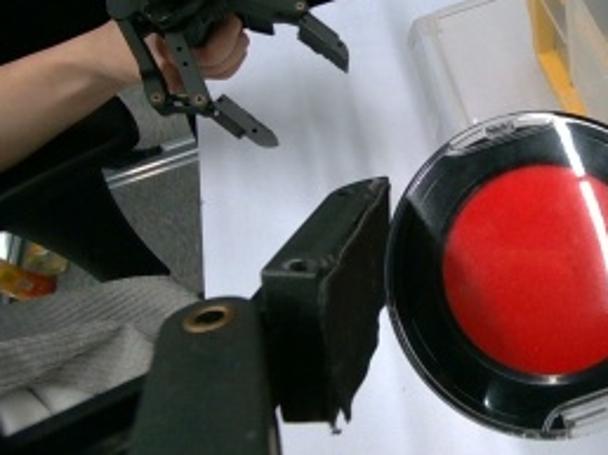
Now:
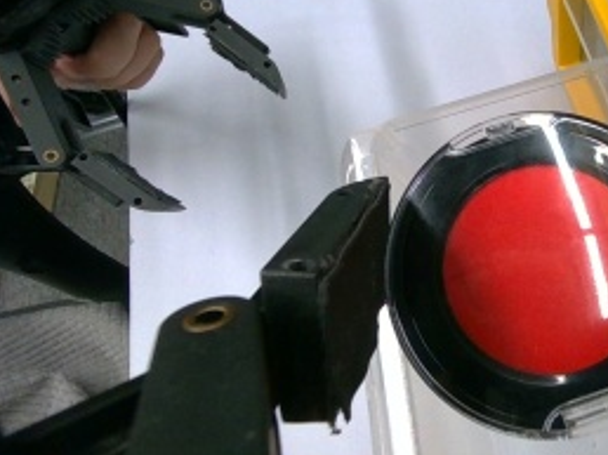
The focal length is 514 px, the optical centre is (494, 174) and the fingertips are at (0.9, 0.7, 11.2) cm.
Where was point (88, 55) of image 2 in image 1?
[205, 47]
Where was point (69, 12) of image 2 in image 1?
[210, 10]
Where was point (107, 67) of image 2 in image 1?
[216, 56]
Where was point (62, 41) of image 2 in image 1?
[199, 32]
